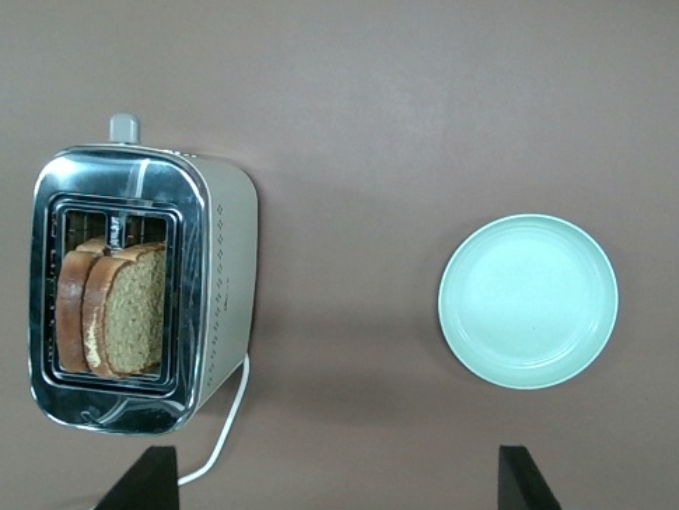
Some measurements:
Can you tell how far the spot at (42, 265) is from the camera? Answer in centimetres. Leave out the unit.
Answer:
47.5
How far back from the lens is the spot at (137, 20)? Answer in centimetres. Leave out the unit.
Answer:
62.3
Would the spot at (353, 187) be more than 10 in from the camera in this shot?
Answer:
yep
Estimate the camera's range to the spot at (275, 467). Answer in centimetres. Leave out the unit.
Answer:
67.0
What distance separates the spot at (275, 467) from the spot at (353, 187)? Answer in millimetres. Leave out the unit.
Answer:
353
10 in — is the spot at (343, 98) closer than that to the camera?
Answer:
nope
